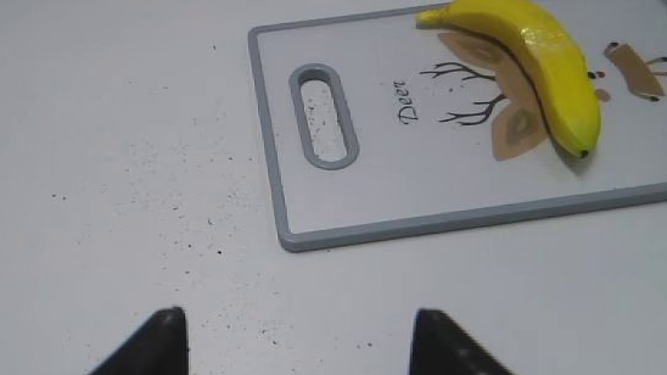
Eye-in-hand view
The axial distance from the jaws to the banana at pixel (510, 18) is 37.2cm.
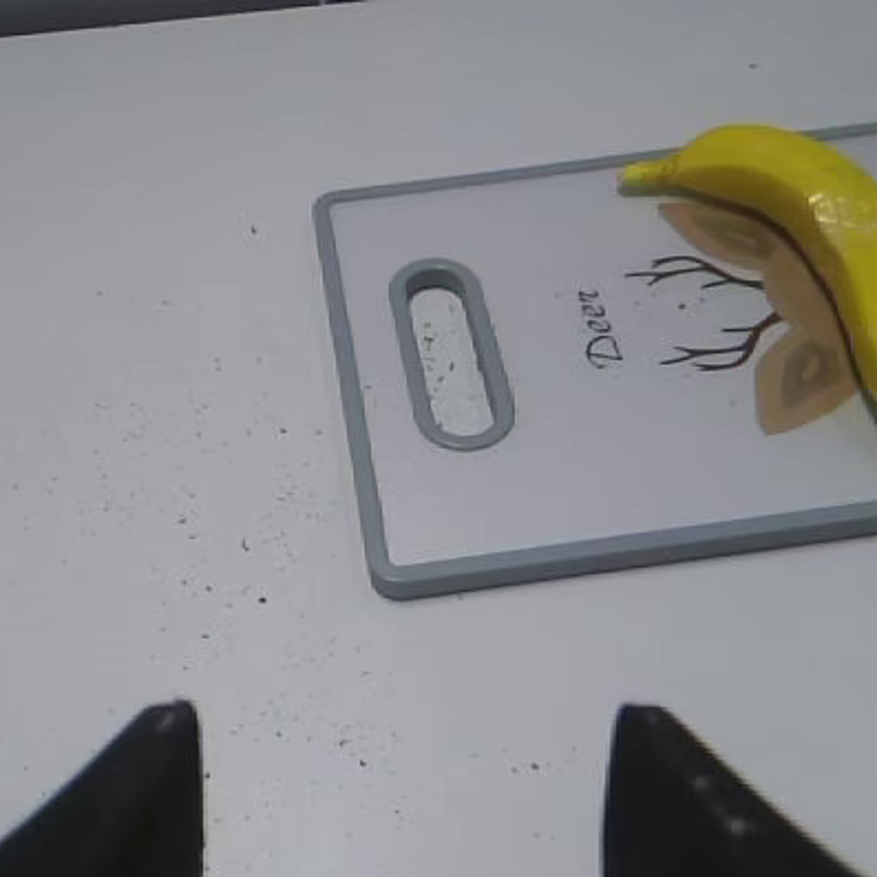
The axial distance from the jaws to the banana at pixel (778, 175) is 37.4cm.
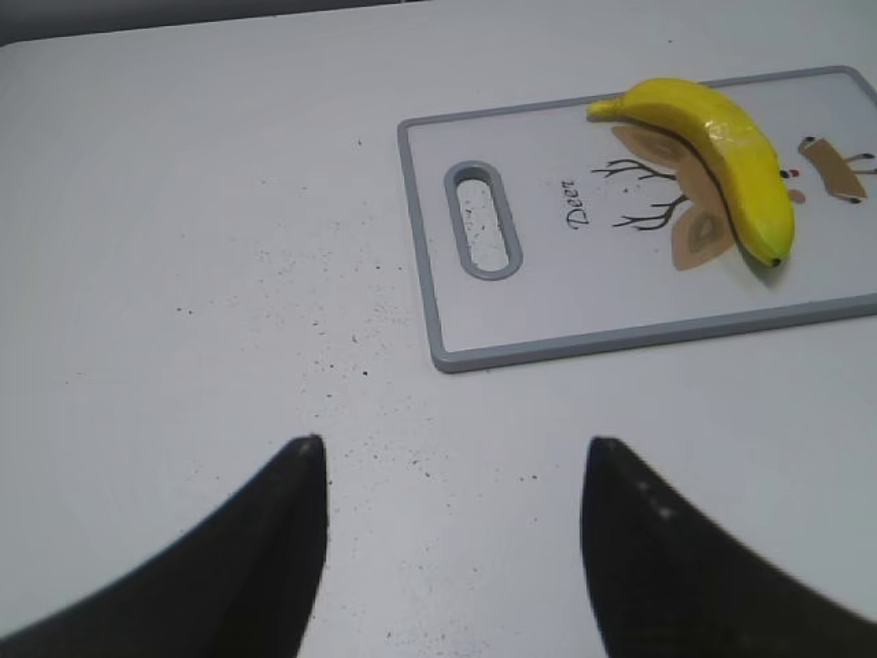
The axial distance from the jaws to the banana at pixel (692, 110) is 37.1cm.
